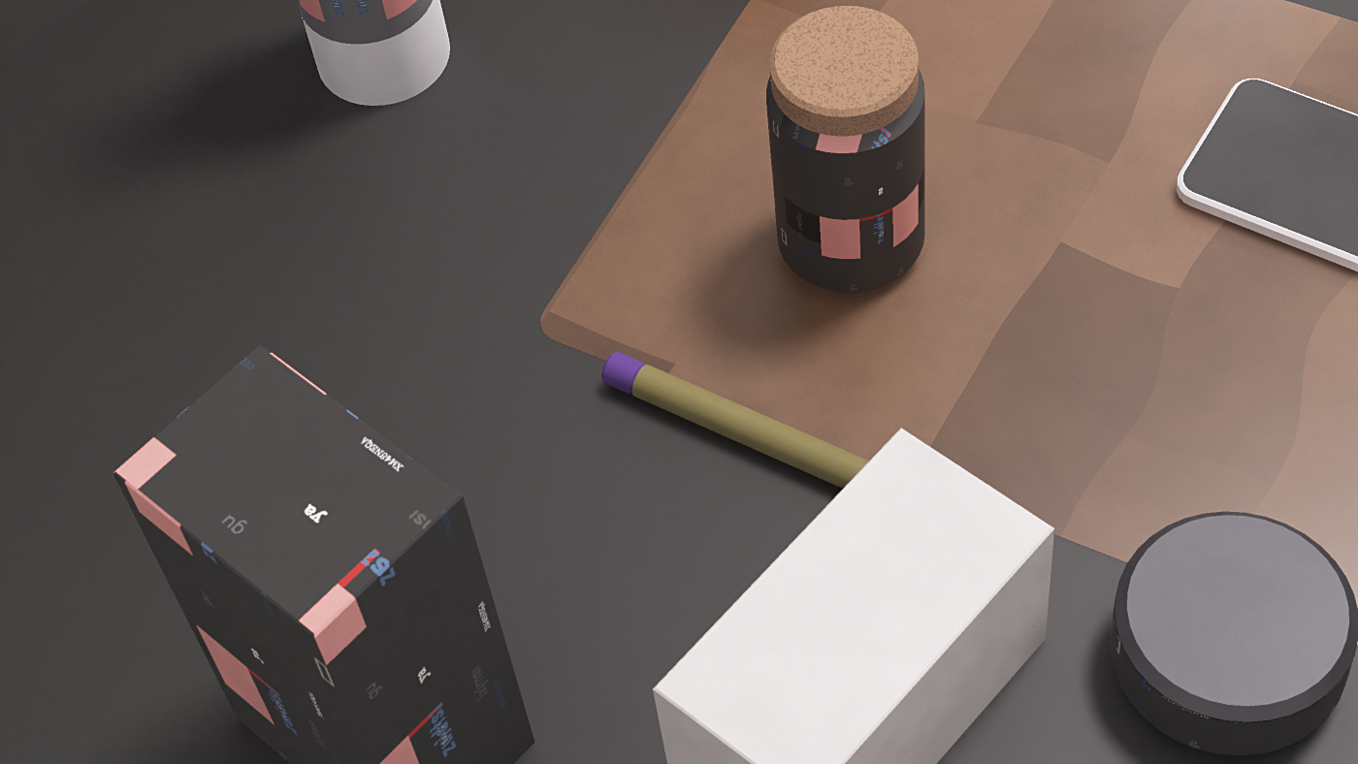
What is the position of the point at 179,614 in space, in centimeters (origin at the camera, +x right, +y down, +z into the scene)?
(-19.2, 8.9, 94.4)

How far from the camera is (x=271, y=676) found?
819 mm

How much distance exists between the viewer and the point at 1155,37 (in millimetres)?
1069

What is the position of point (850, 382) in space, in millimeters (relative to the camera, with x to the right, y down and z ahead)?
(68, 0, 979)

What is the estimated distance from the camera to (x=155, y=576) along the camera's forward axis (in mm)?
955

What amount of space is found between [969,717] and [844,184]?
0.208 meters

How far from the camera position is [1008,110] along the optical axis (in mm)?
1052

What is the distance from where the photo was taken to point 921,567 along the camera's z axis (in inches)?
32.93

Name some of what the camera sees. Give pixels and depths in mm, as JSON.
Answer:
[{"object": "box", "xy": [326, 578], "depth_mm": 746}, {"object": "jar", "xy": [848, 147], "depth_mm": 924}]

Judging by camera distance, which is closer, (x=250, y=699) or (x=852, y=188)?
(x=250, y=699)

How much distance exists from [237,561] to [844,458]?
0.276 meters

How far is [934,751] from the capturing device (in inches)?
34.31

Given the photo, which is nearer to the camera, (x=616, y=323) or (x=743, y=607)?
(x=743, y=607)

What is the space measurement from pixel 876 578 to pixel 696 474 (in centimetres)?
14.2

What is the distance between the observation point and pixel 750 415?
95.8cm

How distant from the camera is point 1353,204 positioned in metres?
0.998

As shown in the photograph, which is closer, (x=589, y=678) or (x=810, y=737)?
(x=810, y=737)

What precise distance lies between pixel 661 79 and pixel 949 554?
32.3 cm
